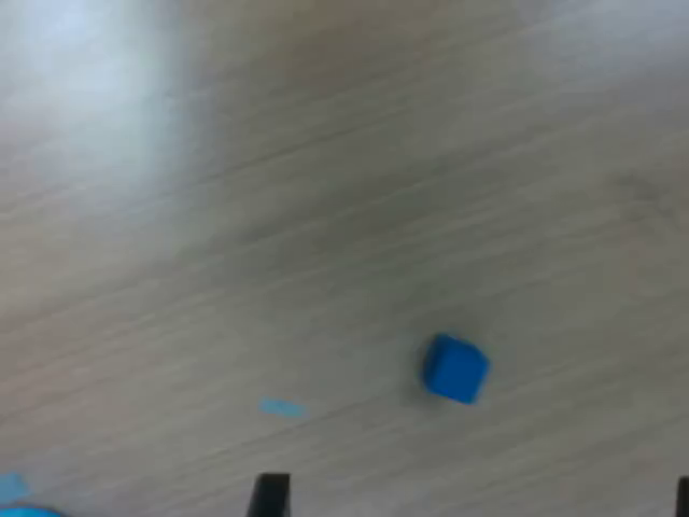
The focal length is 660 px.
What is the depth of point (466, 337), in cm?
36.1
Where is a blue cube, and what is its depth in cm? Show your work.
Location: (455, 366)
Opposite edges: (426, 358), (484, 380)
Apparent size = √((484 − 426)² + (380 − 358)²) = 62 px
Physical size ≈ 3.2 cm
Distance = focal length × physical size / apparent size = 660 × 3.2 / 62 = 34.1 cm
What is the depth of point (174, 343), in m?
0.35
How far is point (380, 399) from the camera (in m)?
0.36
